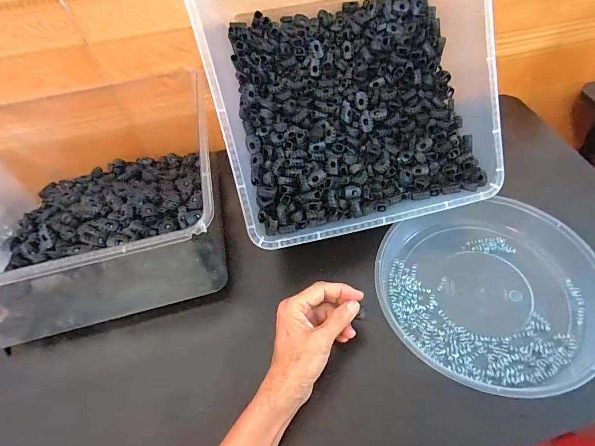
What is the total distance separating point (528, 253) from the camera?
0.397 metres

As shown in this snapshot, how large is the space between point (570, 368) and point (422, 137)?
29.7 centimetres

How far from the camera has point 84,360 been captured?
1.400 ft

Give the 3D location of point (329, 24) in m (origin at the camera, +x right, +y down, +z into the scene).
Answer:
(0.043, -0.260, 0.463)

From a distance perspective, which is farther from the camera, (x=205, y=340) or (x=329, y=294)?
(x=205, y=340)

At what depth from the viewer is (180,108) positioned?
0.537 metres

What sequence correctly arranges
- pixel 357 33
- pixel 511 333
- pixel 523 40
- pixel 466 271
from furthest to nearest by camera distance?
pixel 523 40 → pixel 357 33 → pixel 466 271 → pixel 511 333

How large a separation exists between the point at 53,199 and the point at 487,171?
57.8cm

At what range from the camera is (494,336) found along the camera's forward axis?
0.351 metres

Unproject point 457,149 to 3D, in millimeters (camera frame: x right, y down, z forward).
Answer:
(199, -92, 421)

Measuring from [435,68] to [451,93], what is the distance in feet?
0.119

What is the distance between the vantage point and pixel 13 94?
19.86 inches

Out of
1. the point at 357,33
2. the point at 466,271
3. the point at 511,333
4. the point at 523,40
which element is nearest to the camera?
the point at 511,333

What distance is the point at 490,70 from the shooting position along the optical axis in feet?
1.183

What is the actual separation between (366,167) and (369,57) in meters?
0.139

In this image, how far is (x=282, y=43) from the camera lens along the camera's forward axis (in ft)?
1.492

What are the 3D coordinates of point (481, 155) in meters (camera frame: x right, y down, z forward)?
(0.222, -0.081, 0.405)

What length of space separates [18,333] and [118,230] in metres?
0.158

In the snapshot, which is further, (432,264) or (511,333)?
(432,264)

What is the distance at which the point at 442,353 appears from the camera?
347 mm

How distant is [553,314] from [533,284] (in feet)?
0.122

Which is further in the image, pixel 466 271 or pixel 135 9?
pixel 135 9

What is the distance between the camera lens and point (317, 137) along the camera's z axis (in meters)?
0.432
